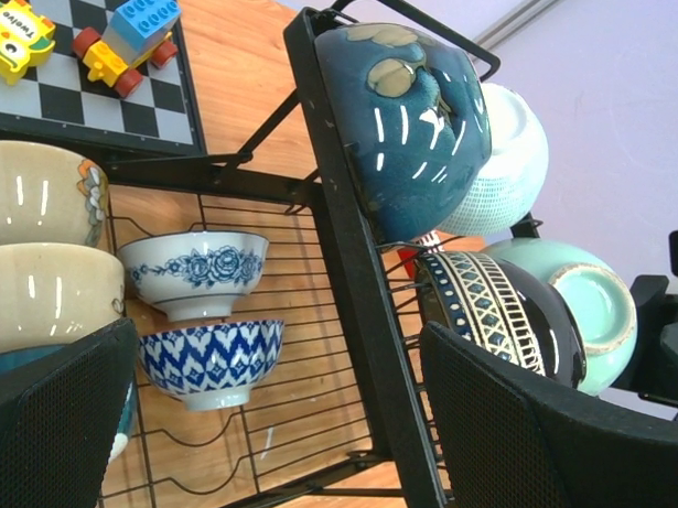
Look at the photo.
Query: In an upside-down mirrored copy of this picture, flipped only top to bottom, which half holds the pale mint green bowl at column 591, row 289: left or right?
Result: Right
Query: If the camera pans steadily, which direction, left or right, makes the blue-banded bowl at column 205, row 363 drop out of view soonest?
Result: Right
